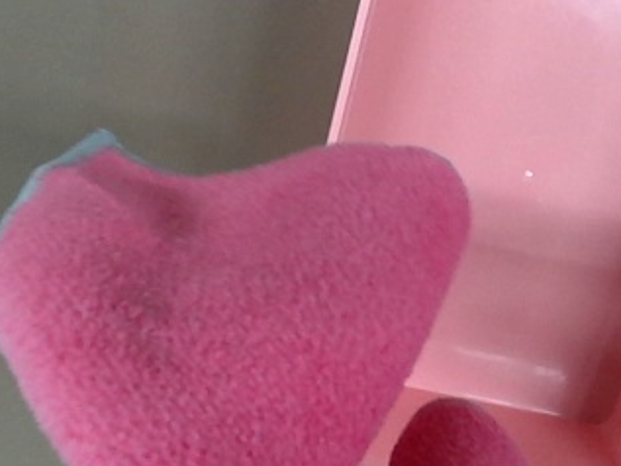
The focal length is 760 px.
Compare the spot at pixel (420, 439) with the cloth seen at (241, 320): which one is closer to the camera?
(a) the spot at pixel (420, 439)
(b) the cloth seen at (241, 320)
b

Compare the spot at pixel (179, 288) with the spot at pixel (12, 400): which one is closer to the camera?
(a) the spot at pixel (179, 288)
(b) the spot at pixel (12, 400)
a

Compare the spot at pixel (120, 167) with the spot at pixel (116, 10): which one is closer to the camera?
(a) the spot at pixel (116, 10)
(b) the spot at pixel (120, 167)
b

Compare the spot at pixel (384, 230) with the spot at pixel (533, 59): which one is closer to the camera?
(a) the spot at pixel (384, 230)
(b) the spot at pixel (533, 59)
a

